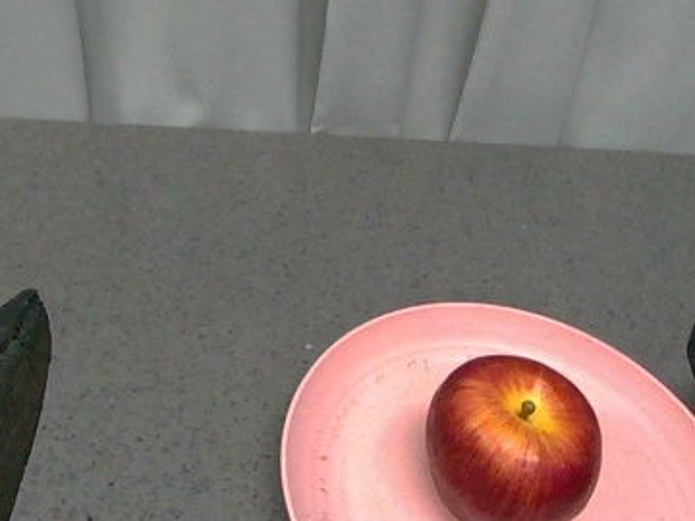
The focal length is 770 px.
1. Fingertips to the apple, what's the distance?
0.267 m
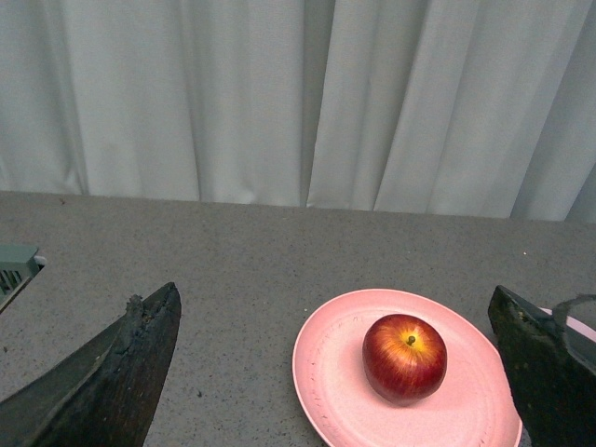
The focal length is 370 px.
2. Fingertips to the plate seen at x=470, y=412, what's the distance?
0.351 m
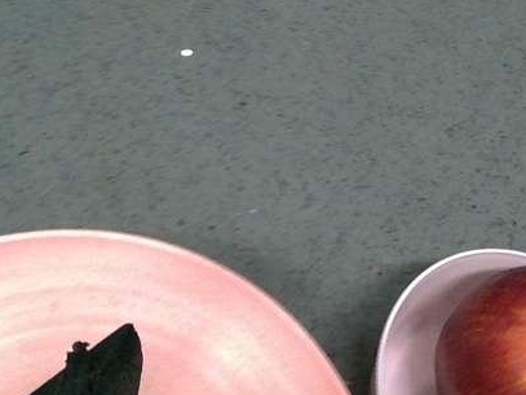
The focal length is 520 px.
3. Fingertips to the apple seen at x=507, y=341, what's the distance?
0.092 m
